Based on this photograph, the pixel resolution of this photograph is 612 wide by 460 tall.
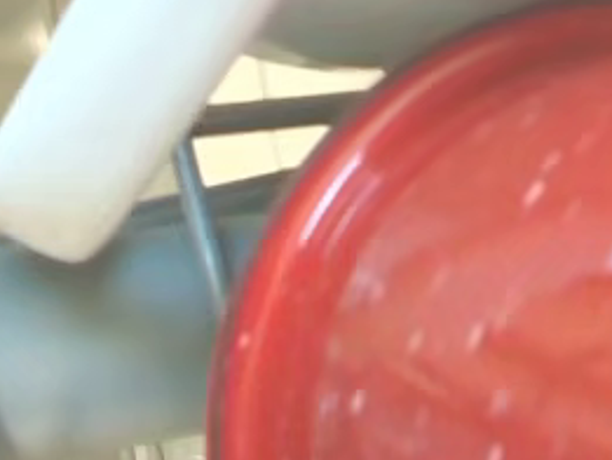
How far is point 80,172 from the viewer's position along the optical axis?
0.143 meters

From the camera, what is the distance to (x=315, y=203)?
5.44 inches

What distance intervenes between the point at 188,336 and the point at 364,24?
4.7 cm

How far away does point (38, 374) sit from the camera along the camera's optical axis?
0.169 meters

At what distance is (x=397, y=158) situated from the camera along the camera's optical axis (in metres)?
0.139

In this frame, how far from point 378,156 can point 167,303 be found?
4.6cm

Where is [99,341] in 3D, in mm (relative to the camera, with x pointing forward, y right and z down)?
(171, -25, 14)

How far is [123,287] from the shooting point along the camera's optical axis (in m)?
0.173

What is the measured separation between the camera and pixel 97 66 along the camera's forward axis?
0.138 meters

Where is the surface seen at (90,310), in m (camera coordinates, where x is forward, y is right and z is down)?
(0.172, -0.026, 0.010)

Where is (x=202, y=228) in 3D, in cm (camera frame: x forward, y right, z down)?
(17.7, -1.3, 0.0)

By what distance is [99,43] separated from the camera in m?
0.138

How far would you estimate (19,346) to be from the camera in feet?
0.553

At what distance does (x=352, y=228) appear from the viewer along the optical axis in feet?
0.451
